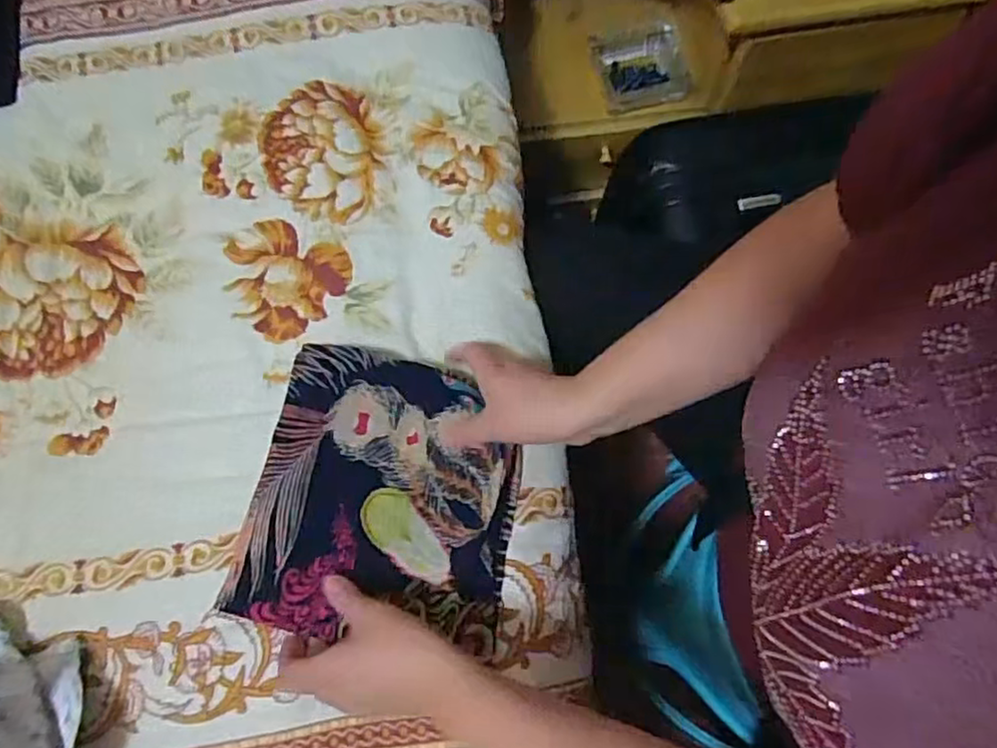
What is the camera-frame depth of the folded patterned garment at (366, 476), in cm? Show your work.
Edges: (413, 359), (332, 642)
True size across the view ≈ 21.8 cm
Size in pixels = √((413 − 332)² + (642 − 359)²) = 294 px
Focal length ≈ 670 px
Depth = focal length × true size ÷ size in pixels = 670 × 21.8 ÷ 294 = 49.7 cm
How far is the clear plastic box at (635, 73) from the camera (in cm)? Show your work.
Edges: (599, 76), (684, 58)
True size across the view ≈ 10.9 cm
Size in pixels = √((684 − 599)² + (76 − 58)²) = 87 px
Depth = focal length × true size ÷ size in pixels = 670 × 10.9 ÷ 87 = 83.9 cm
